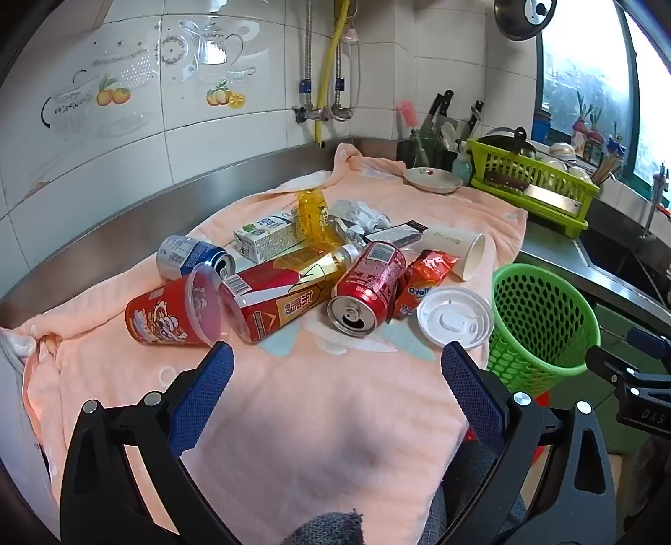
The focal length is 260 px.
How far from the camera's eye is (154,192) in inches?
14.54

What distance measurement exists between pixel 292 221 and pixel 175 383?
1.185ft

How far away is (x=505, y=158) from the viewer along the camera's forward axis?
0.536 metres

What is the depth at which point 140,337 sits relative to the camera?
0.224 meters

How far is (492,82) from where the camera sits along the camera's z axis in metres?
0.625

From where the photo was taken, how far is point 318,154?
706 mm

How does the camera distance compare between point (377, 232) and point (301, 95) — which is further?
point (301, 95)

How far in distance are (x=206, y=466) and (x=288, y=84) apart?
2.447ft

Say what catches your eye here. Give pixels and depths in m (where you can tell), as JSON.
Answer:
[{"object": "blue can", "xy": [189, 259], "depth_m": 0.298}, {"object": "paper cup", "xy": [460, 248], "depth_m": 0.335}, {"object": "orange snack packet", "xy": [424, 277], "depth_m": 0.250}, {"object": "clear lid", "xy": [456, 318]}, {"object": "red can", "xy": [369, 284], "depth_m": 0.257}, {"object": "milk carton", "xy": [267, 238], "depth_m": 0.380}]

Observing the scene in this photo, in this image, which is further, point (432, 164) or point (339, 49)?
point (432, 164)

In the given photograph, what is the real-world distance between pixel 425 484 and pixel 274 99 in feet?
2.398

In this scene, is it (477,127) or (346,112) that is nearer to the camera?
(346,112)

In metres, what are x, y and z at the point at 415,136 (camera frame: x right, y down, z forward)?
(0.264, -0.454, 0.762)

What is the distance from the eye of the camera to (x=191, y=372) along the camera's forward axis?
8.1 centimetres

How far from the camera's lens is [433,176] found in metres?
0.756

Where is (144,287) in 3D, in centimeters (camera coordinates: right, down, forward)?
(-29.7, 2.5, 31.8)

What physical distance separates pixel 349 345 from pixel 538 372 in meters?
0.300

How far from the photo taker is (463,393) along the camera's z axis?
0.085 metres
